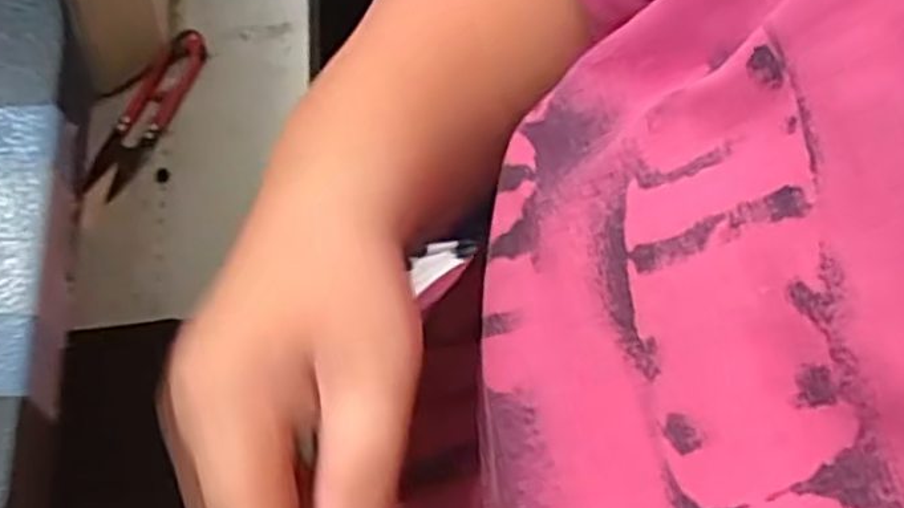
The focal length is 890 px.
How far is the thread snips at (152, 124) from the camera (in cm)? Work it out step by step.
Endpoints: (188, 30), (87, 196)
True size ≈ 9.9 cm
Apparent size = √((188 − 87)² + (196 − 30)²) = 194 px
Depth = focal length × true size ÷ apparent size = 890 × 9.9 ÷ 194 = 45.4 cm
